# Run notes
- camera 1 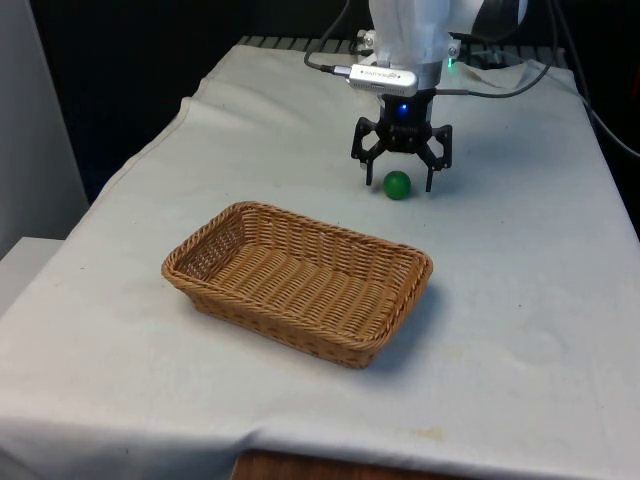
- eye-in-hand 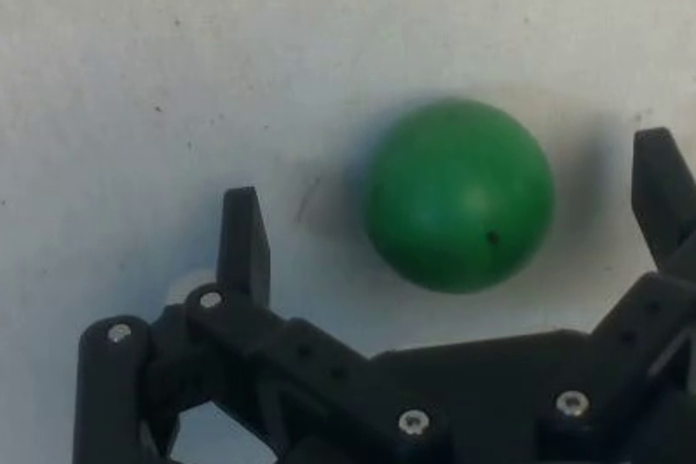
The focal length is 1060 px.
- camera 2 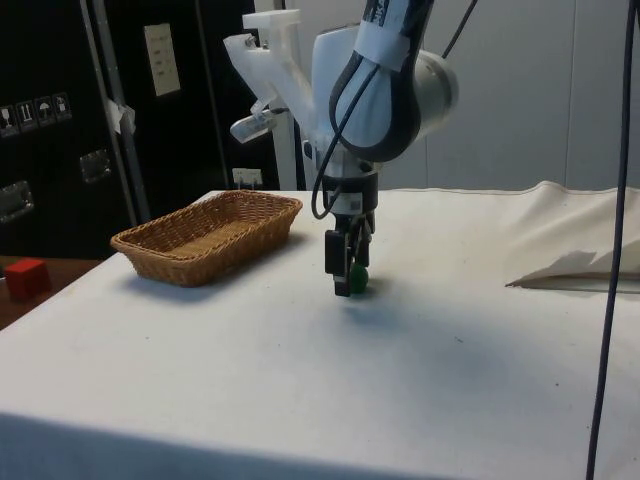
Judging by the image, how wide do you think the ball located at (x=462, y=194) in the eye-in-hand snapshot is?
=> ~0.041 m.
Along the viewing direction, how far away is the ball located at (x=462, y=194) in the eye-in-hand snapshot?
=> ~0.218 m.
